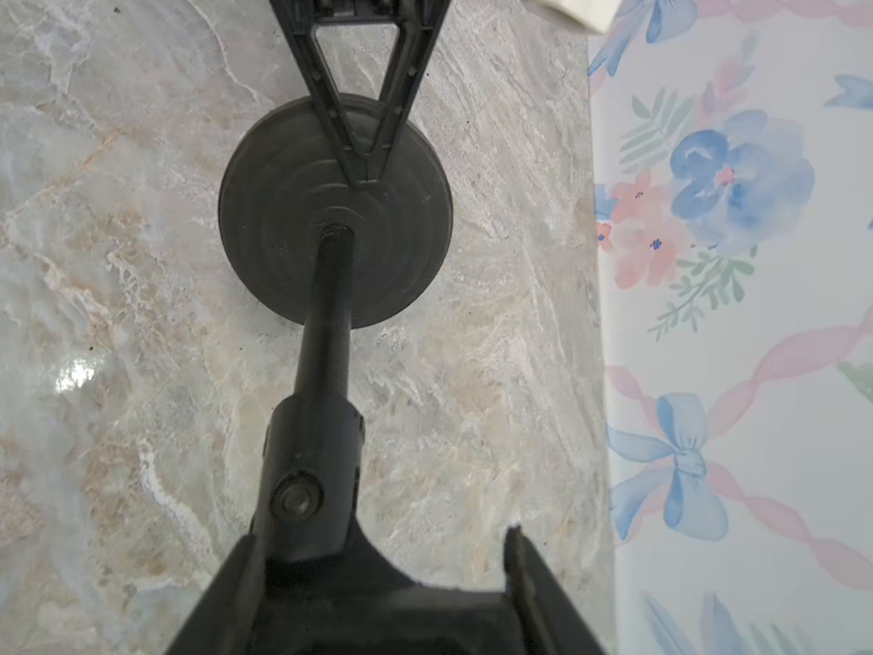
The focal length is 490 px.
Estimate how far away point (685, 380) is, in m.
0.57
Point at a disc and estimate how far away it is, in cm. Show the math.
Position in the image: (284, 196)
Opposite edges: (221, 189), (448, 247)
Span in the image = sqrt((448 - 221)**2 + (247 - 189)**2) = 234 px
Actual span ~ 10.7 cm
Depth = focal length * actual span / span in the image = 490 * 10.7 / 234 = 22.4 cm
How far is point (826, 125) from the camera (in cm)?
50.5
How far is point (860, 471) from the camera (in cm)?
44.8
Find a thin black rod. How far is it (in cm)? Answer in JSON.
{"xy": [322, 369], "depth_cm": 14.0}
